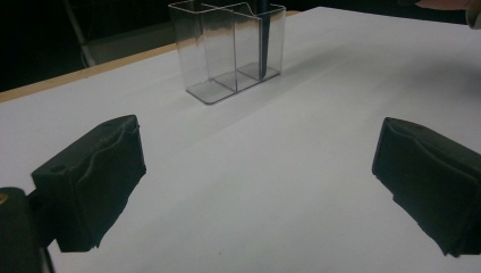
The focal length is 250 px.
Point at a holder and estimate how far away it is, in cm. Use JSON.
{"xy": [229, 39], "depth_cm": 26.6}
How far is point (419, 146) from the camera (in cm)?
6.7
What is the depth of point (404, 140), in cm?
7.2
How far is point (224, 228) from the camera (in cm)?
16.8
